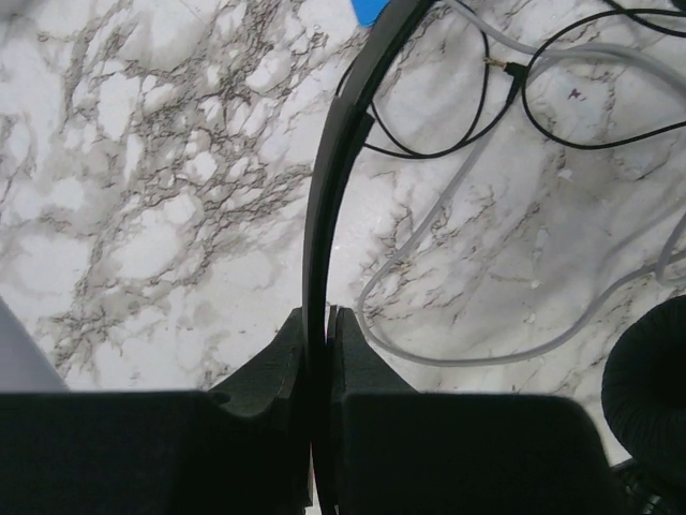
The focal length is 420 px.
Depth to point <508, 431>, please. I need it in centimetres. I'd estimate 3.1 cm.
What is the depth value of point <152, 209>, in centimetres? Close to 36.2 cm.
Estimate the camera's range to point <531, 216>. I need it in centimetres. Maybe 26.8 cm.
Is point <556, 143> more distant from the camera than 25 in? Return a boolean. False
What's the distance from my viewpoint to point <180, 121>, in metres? 0.336 m, roughly.
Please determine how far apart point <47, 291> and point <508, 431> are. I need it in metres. I get 0.505 m.
